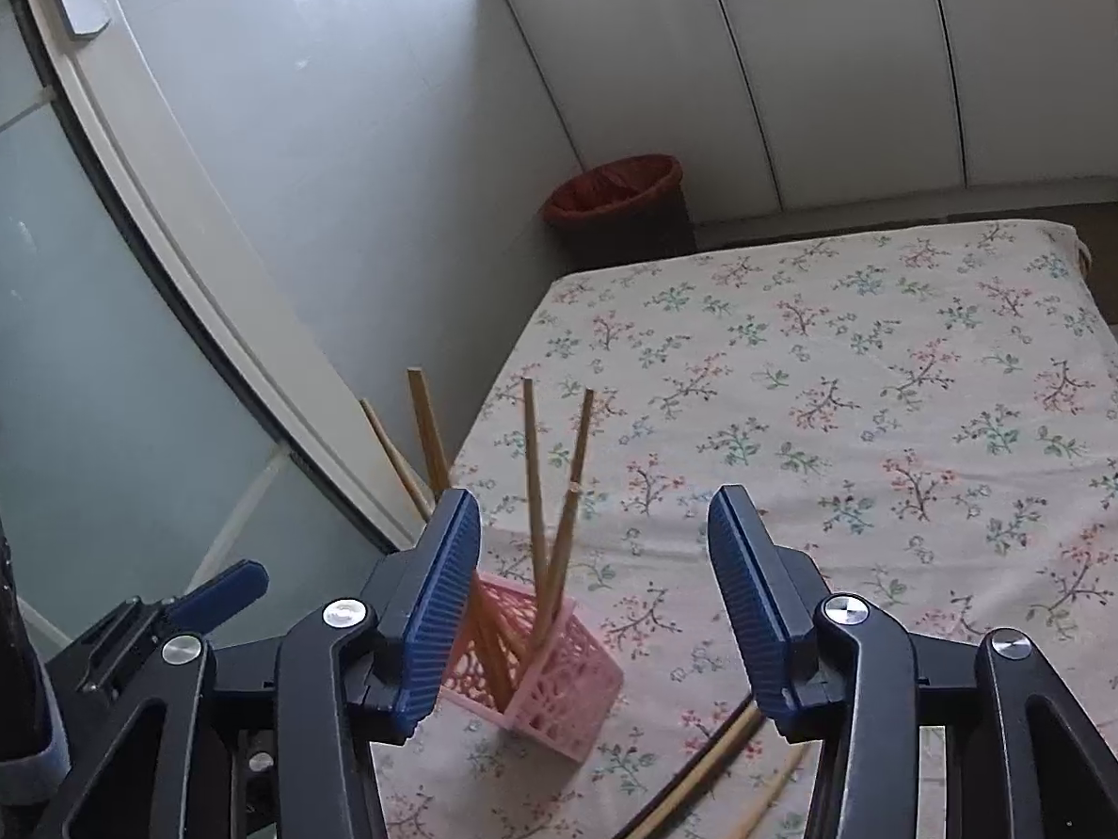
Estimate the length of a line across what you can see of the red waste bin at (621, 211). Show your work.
Real span ≈ 23.9 cm
Edge pixels: (550, 226), (684, 201)
Span in pixels = √((684 - 550)² + (226 - 201)²) = 136 px
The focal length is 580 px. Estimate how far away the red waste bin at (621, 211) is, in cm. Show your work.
Distance = focal length · real span / span in pixels = 580 · 23.9 / 136 = 101.9 cm
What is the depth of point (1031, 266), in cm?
43.3
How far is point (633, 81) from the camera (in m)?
1.04
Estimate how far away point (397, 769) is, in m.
0.31
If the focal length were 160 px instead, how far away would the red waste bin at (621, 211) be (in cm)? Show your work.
Distance = focal length · real span / span in pixels = 160 · 23.9 / 136 = 28.1 cm
